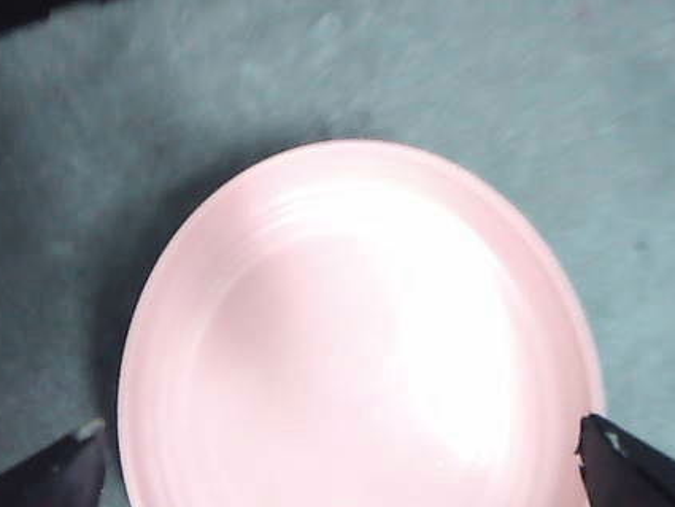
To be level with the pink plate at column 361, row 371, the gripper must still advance 157 millimetres.
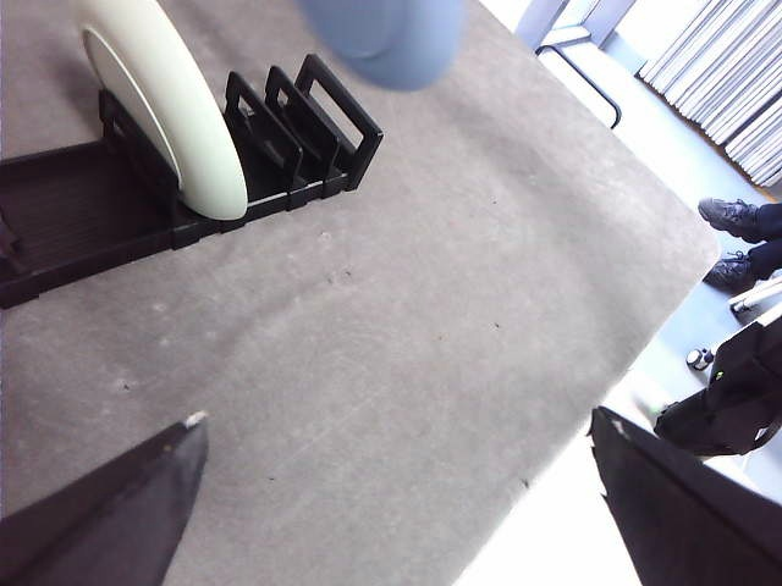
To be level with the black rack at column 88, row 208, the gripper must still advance 342 millimetres.
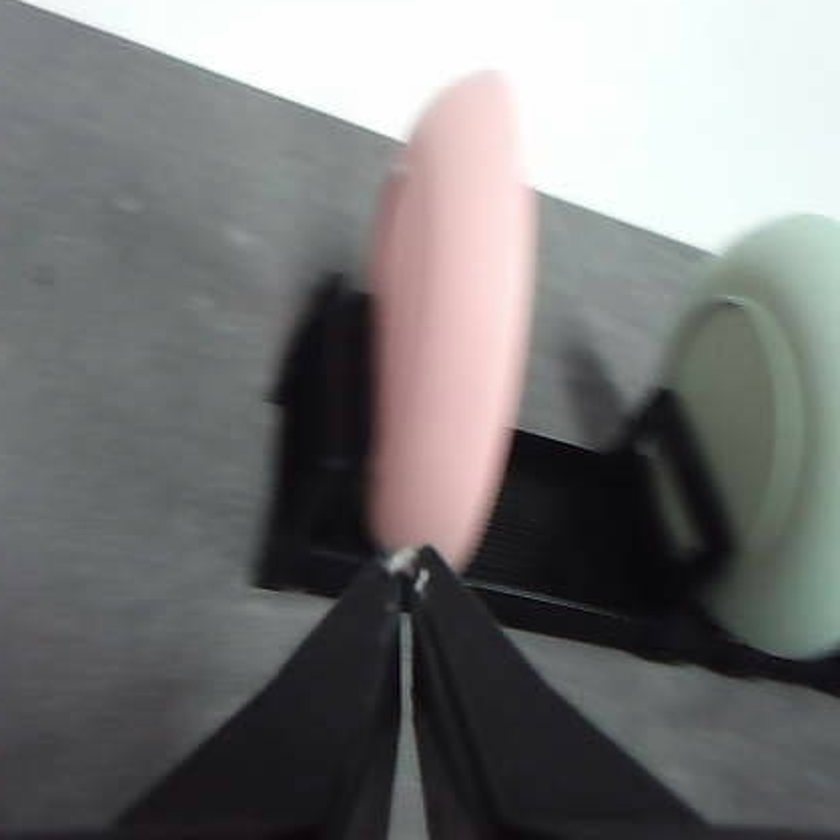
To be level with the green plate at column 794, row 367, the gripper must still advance 226 millimetres.
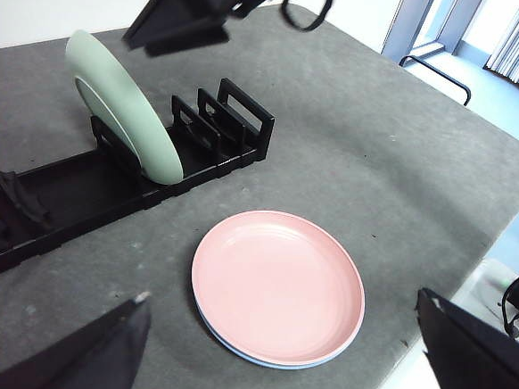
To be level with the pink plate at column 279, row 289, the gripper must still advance 312 millimetres.
